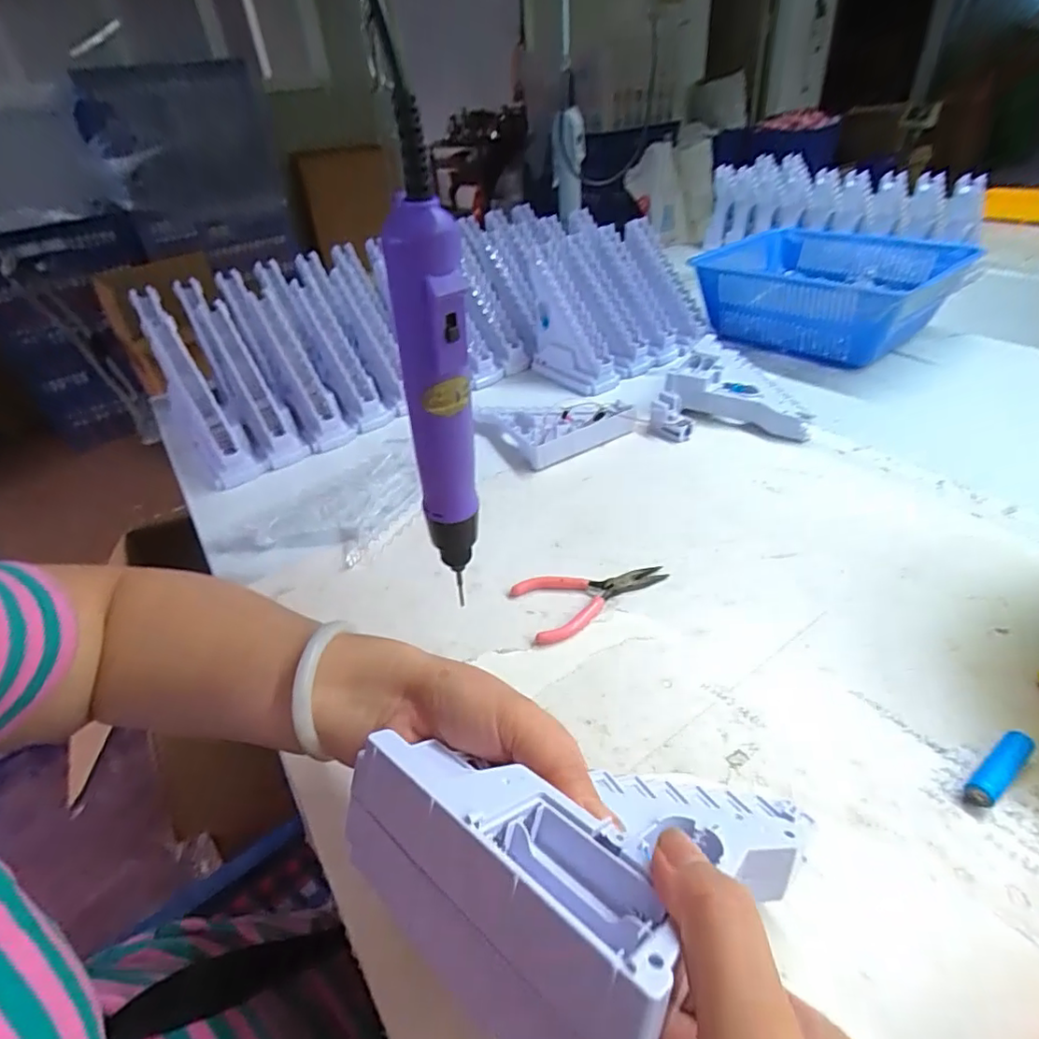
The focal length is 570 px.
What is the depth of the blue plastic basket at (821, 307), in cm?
79.8
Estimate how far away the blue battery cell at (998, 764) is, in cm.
30.8
